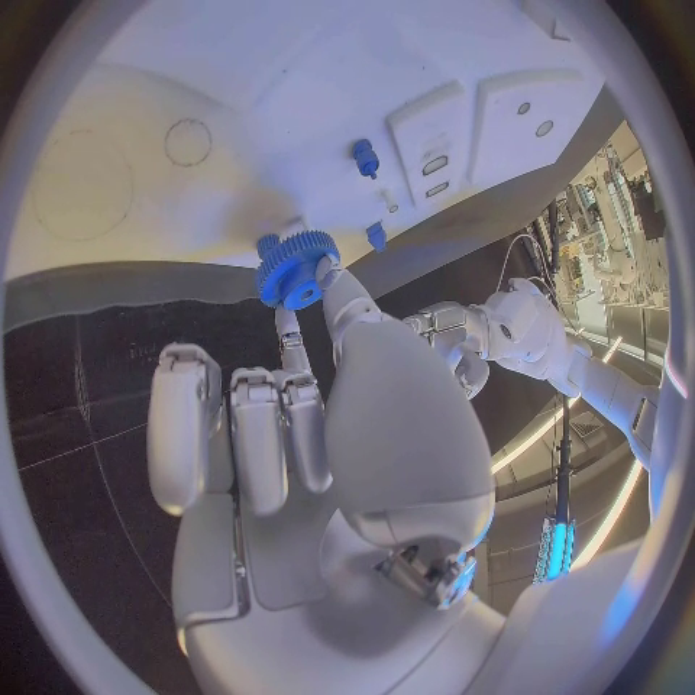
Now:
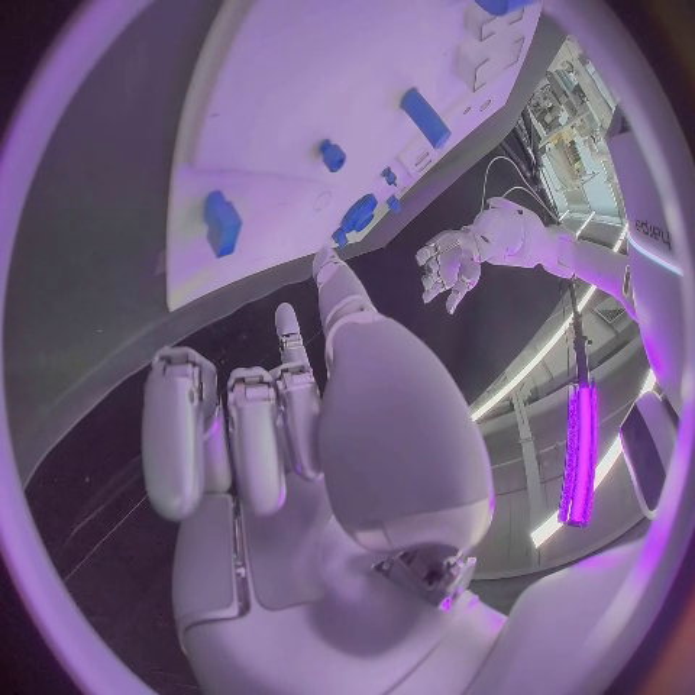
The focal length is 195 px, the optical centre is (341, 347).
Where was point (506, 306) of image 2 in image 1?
[483, 406]
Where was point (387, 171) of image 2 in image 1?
[364, 144]
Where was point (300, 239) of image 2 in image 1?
[180, 224]
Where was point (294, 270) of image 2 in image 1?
[200, 280]
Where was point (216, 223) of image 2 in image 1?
moved
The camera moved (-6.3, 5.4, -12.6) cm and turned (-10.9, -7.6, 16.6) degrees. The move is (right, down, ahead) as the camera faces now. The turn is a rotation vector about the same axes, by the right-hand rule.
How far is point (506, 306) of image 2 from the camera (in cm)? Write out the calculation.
In image 1: (483, 406)
Lens distortion: too large to triangulate
Estimated depth ≈ 101.6 cm
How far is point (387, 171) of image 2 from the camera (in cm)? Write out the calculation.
In image 1: (364, 144)
Lens distortion: too large to triangulate
Estimated depth ≈ 20.2 cm
